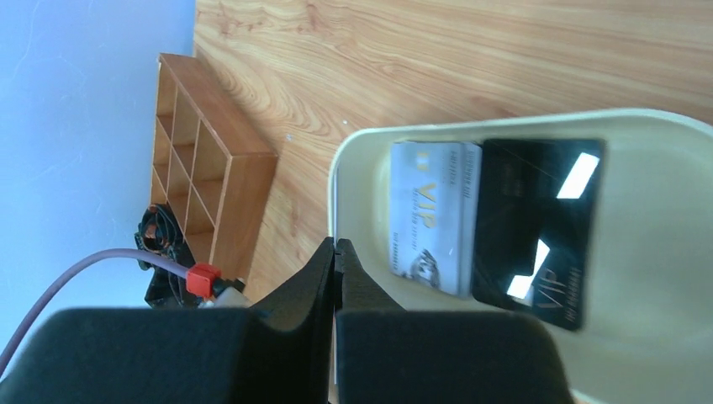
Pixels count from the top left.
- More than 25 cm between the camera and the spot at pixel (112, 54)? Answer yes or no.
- Yes
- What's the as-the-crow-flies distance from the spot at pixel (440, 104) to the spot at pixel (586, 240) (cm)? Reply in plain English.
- 10.6 cm or so.
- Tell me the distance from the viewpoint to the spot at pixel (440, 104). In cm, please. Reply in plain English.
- 21.3 cm.
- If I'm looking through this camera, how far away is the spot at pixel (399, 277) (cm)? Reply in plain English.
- I'd estimate 23.6 cm.
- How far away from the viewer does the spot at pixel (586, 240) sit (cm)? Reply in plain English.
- Roughly 15.6 cm.
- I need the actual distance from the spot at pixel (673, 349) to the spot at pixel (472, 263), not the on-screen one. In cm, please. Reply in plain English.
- I get 8.6 cm.
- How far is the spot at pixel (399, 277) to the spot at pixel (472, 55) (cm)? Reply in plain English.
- About 13.9 cm, straight-line.
